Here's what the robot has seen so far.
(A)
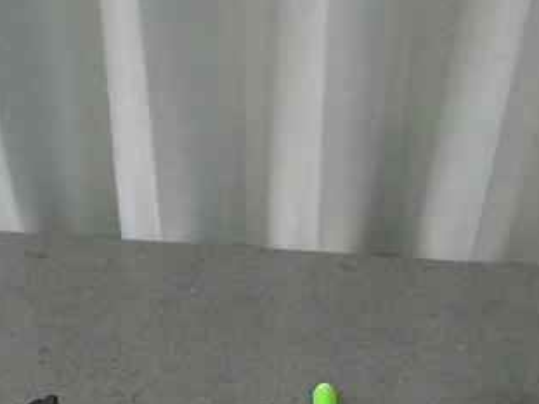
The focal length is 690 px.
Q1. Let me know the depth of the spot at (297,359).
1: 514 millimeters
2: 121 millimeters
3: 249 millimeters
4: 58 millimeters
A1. 1

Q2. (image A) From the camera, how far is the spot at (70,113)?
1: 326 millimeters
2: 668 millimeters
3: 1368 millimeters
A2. 2

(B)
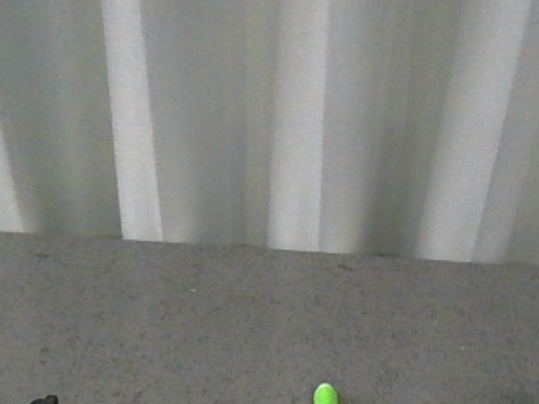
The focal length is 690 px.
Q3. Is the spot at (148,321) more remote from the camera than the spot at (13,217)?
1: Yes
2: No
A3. 2

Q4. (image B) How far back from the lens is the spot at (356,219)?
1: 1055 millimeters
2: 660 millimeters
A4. 2

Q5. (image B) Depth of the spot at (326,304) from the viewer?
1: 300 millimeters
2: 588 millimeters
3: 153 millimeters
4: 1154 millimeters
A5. 2

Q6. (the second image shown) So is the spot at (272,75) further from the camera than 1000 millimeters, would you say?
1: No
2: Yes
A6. 1

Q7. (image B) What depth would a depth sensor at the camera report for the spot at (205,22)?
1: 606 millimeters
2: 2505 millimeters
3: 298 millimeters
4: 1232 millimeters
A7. 1

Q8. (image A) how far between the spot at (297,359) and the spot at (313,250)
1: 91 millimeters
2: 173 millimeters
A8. 2

